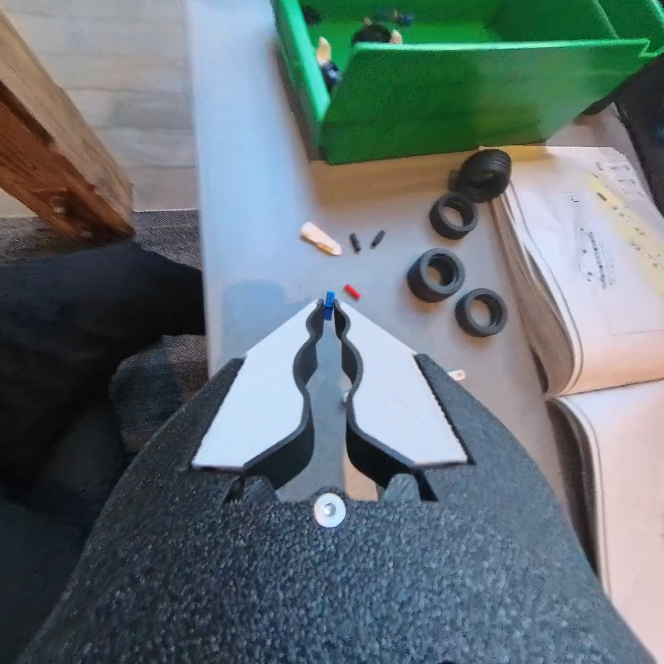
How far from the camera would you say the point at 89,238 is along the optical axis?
2.809ft

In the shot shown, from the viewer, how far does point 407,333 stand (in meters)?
0.240

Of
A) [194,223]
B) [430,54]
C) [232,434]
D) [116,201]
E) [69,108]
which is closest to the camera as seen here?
[232,434]

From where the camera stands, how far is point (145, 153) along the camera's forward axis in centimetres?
96.6

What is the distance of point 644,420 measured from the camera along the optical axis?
0.778 ft

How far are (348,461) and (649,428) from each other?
0.861 feet

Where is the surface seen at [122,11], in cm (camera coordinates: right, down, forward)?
(-81.5, -124.6, 108.4)

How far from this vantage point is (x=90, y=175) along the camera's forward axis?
0.702m

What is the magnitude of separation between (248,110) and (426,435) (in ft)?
1.055

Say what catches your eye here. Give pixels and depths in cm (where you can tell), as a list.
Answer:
- green box (467,108): 23.5 cm
- instruction book (589,244): 25.8 cm
- small red peg (352,291): 23.6 cm
- tiny blue peg (329,305)

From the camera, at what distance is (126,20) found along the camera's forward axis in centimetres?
107.8

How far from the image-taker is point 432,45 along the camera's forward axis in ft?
0.571

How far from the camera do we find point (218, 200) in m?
0.238

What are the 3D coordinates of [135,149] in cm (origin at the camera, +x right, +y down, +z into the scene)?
(-68.1, -63.2, 96.4)

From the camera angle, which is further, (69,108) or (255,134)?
(69,108)

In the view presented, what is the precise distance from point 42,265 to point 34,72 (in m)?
0.558

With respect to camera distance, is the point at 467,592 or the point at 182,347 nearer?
the point at 467,592

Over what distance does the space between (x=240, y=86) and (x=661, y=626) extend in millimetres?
583
